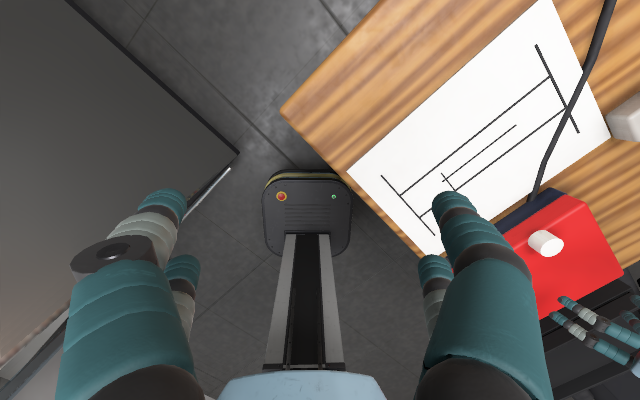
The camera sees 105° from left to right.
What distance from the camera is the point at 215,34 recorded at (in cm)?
109.2

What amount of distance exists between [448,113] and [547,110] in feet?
0.667

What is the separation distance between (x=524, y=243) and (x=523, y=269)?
60.1 centimetres

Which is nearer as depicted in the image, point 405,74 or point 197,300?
point 405,74

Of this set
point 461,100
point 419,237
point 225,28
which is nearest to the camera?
point 461,100

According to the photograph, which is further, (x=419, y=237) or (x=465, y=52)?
(x=419, y=237)

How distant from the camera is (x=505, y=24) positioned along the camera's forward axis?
44.8 centimetres

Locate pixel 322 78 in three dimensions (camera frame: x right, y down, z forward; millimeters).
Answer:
(5, -233, 475)

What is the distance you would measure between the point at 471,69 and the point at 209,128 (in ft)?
3.627

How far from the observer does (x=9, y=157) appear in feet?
1.490

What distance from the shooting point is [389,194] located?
570 mm

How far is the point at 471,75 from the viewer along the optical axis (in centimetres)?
47.3

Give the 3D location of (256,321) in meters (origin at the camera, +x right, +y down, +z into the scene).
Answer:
(-0.466, 0.892, 1.819)

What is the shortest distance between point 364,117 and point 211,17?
3.290ft

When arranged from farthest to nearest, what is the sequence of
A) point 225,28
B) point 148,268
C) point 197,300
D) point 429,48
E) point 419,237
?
point 197,300
point 225,28
point 419,237
point 429,48
point 148,268

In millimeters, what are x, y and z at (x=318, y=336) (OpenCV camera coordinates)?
(-4, 392, 711)

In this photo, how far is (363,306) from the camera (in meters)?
1.790

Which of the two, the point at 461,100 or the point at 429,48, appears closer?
the point at 429,48

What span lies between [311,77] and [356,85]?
8.8cm

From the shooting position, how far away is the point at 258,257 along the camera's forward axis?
1586 millimetres

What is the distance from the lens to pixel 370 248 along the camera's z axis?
158.4 centimetres

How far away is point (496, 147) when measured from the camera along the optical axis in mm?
532

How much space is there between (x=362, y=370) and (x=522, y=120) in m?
2.253
